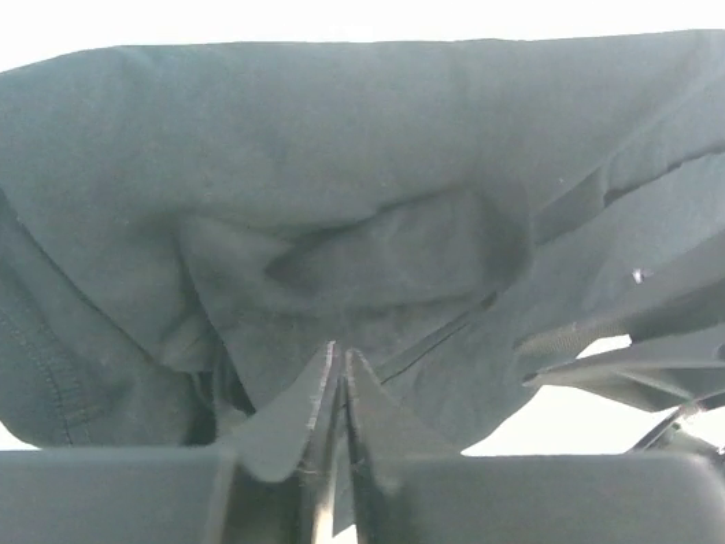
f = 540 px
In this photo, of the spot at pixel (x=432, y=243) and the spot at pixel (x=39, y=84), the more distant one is the spot at pixel (x=432, y=243).
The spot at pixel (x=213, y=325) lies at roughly 0.196 m from the camera.
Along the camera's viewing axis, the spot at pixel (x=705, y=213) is 0.550 m out.
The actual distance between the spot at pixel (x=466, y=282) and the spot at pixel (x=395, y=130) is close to 0.095 m.
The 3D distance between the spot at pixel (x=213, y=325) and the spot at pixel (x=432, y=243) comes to 0.123 m.
